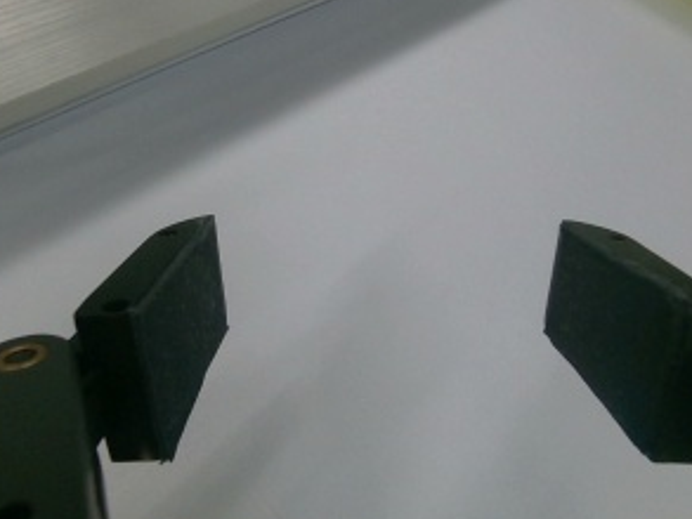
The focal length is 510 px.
What distance separates the surface at <504, 383> from the camera, in centimetres? A rough figure will do. Just the number. 17
Let me know the depth of the surface at <690, 286>. Answer in centimetres. A rough figure will do. Just the number. 8
What's the camera depth reading for the surface at <634, 343>, in centimetres? A rough figure will do. Just the number. 8
Between the surface at <36, 159> and the surface at <112, 477>, what's the distance, in centimetres? A rough figure will do. Just the number. 12
